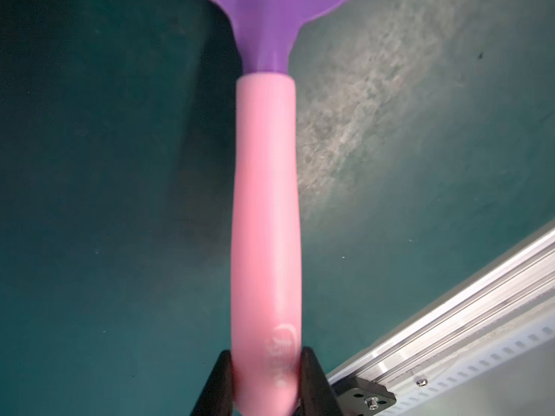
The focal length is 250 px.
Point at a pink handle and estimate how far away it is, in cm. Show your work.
Pixel: (253, 363)
Endpoints: (231, 244), (300, 244)
Size in the image = 300 − 231 = 69 px
Real size ≈ 2.1 cm
Distance = focal length × real size ÷ size in the image = 250 × 2.1 ÷ 69 = 7.6 cm
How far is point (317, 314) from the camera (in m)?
0.179
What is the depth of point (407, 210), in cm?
13.5
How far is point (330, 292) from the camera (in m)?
0.168
